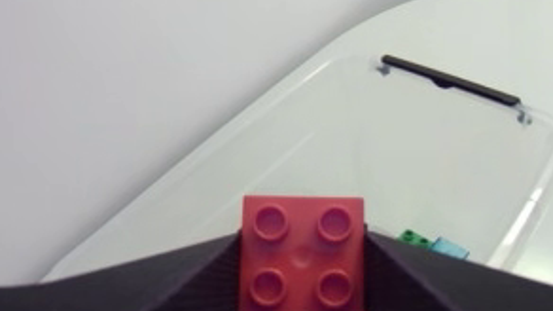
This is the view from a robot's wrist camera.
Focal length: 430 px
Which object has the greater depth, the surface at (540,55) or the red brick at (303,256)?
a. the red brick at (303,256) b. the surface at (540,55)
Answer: b
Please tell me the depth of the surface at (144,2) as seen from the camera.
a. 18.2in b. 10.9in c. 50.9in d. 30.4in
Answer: a
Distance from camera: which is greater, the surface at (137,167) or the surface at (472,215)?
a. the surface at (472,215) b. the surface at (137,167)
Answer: b
